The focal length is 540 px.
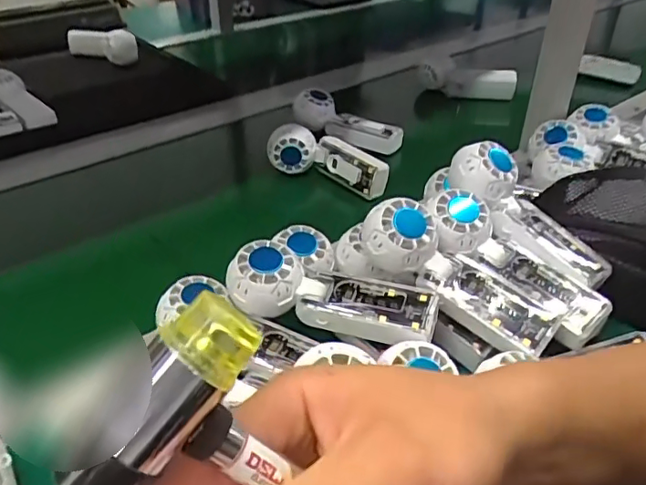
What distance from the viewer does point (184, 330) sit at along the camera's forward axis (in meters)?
0.142

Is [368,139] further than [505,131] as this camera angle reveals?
No

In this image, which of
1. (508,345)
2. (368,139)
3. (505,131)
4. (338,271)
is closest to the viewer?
(508,345)

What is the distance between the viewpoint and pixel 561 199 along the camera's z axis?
0.527 meters

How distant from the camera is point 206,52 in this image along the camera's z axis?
123.5 cm

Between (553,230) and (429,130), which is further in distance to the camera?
(429,130)

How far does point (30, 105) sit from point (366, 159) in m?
0.504

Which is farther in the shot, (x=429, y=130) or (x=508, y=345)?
(x=429, y=130)

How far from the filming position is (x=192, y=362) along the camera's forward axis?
0.454ft

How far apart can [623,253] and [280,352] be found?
302mm

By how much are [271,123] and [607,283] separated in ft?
1.721

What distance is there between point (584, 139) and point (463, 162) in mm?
229

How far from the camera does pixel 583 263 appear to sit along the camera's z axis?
47.0 cm

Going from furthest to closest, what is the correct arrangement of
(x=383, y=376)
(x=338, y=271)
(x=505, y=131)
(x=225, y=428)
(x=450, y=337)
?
(x=505, y=131), (x=338, y=271), (x=450, y=337), (x=383, y=376), (x=225, y=428)

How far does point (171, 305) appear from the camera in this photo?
430 mm

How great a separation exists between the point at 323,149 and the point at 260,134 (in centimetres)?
18.6

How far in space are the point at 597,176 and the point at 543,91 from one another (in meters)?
0.251

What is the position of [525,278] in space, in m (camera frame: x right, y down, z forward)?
(0.167, 0.030, 0.450)

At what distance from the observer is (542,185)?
1.983ft

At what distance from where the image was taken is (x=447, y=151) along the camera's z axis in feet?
3.633

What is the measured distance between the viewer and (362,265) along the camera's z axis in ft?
1.599

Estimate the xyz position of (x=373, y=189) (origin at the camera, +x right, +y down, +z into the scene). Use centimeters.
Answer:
(5.9, -6.2, 63.4)

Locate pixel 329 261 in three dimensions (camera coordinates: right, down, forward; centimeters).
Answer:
(0.6, 1.7, 49.9)
